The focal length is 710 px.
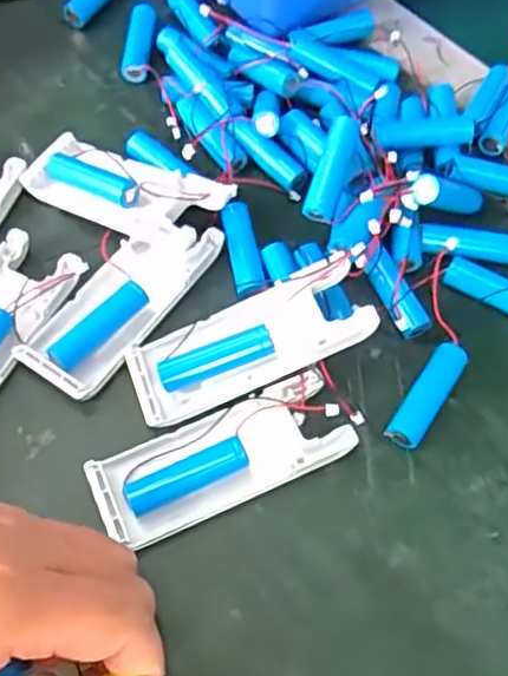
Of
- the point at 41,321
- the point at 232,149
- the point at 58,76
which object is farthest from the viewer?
the point at 58,76

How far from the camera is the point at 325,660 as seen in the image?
257 mm

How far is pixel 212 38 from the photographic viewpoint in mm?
395

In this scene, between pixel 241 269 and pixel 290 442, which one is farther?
pixel 241 269

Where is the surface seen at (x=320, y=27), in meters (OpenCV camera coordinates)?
(0.038, -0.178, 0.403)

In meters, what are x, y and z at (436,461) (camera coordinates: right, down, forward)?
(0.078, 0.053, 0.300)

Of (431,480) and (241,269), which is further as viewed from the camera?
(241,269)

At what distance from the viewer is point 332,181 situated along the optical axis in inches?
13.16

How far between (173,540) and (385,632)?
0.293 feet

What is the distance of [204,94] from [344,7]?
0.12 meters

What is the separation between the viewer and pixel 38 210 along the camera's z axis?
358mm

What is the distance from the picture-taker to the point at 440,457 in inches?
11.85

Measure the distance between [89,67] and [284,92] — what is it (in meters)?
0.12

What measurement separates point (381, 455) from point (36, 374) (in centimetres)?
15.4

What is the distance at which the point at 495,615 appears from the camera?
0.27 metres

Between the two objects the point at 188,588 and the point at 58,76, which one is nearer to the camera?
the point at 188,588

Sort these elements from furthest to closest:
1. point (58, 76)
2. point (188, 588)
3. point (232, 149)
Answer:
point (58, 76)
point (232, 149)
point (188, 588)

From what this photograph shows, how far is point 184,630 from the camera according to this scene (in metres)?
0.27

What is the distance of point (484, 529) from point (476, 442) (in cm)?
3.7

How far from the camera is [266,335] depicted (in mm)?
298

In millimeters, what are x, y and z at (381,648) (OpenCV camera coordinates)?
(47, 115, 261)

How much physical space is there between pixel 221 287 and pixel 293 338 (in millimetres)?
53

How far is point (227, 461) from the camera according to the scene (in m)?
0.29
